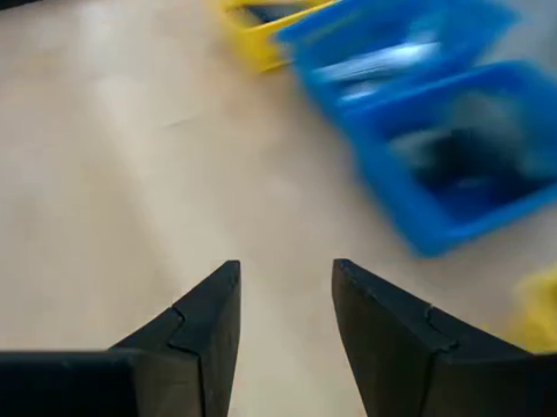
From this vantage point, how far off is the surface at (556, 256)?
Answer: Maybe 27.5 centimeters.
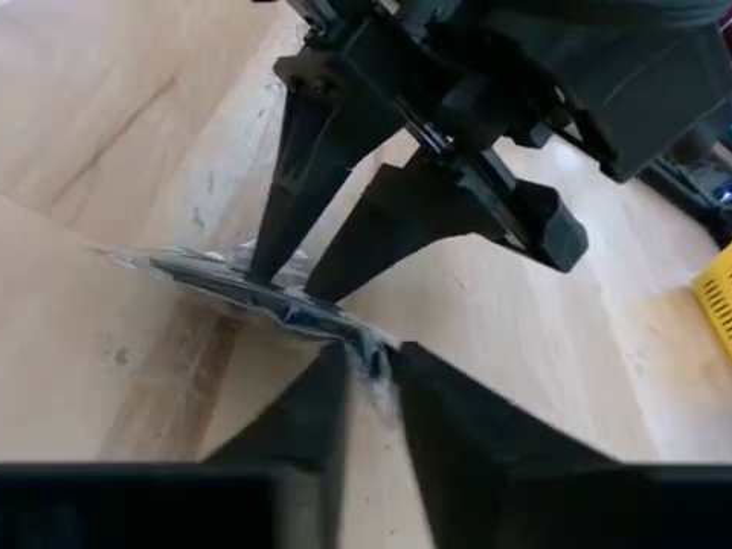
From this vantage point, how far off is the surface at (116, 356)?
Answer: Maybe 13.7 centimeters.
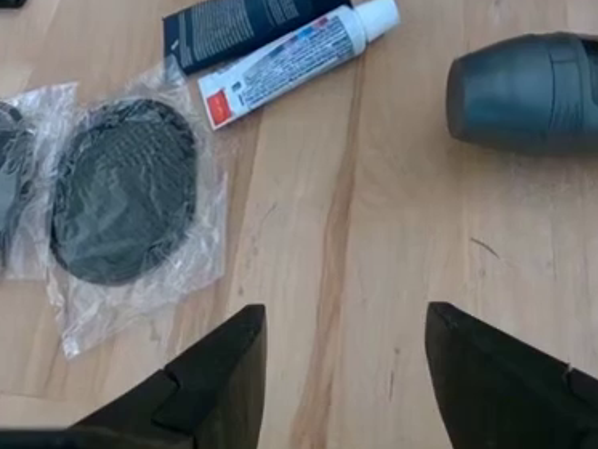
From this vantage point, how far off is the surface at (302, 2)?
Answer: Maybe 25.0 centimeters.
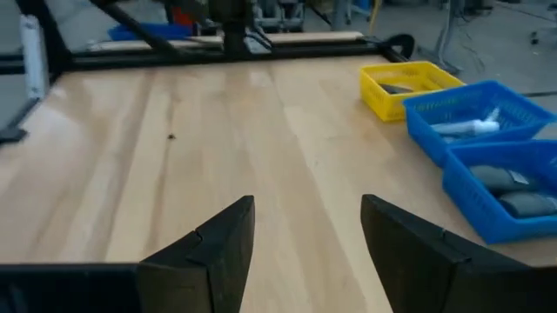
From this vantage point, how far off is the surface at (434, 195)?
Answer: Maybe 35.4 centimeters.
